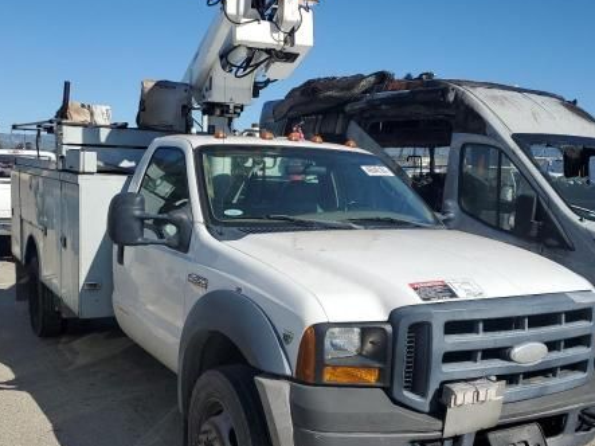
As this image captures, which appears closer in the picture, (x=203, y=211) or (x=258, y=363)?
(x=258, y=363)

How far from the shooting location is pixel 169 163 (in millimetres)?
4701

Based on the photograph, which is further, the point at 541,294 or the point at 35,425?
the point at 35,425

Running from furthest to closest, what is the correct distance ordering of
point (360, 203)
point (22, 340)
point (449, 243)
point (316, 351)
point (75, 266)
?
point (22, 340)
point (75, 266)
point (360, 203)
point (449, 243)
point (316, 351)

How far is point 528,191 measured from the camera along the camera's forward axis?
6.23 meters

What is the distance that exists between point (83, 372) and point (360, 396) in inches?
148

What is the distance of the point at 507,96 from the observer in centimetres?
711

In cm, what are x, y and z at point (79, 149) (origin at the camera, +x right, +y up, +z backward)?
(-183, 61, -599)

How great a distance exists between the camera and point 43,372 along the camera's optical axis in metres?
5.90

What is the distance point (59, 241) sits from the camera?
19.5 feet

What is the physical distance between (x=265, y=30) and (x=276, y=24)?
11 centimetres

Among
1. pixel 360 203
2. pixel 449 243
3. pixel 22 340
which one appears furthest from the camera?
pixel 22 340

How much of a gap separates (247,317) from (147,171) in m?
2.17

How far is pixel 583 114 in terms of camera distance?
295 inches

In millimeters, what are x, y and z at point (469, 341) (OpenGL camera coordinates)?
(719, -497, -2939)

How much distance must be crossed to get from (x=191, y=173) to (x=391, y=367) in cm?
196

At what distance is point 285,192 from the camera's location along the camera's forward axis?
4.38 meters

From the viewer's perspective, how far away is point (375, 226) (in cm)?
418

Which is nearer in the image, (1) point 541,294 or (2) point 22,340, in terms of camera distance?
(1) point 541,294

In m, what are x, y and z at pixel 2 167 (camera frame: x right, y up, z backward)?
(-5.34, 1.00, -12.84)

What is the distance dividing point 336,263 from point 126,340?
428 cm

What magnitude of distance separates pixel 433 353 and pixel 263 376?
0.72m

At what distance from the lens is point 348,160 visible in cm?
485
